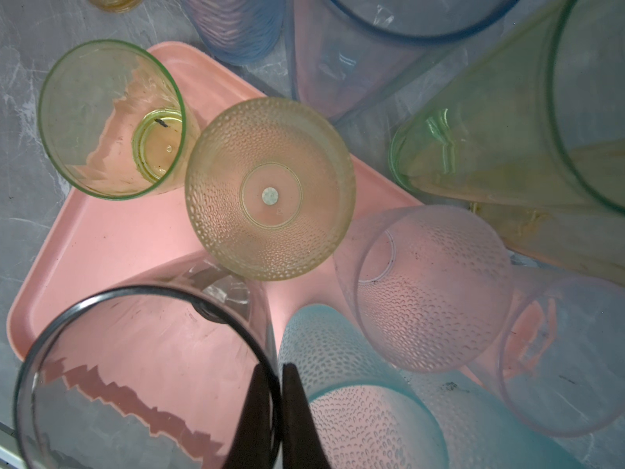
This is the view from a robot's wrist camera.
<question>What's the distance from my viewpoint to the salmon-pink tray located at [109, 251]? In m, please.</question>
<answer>About 0.198m.</answer>
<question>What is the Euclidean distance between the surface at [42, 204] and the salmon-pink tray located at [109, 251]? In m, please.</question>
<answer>~0.064m</answer>
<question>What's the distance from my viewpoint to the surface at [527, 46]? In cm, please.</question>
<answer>Approximately 9.2cm.</answer>
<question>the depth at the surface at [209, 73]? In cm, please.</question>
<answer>Somewhere near 19.3cm.</answer>
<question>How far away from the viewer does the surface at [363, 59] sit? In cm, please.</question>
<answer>9.3cm from the camera.</answer>
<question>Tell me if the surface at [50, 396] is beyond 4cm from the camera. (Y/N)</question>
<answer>Y</answer>
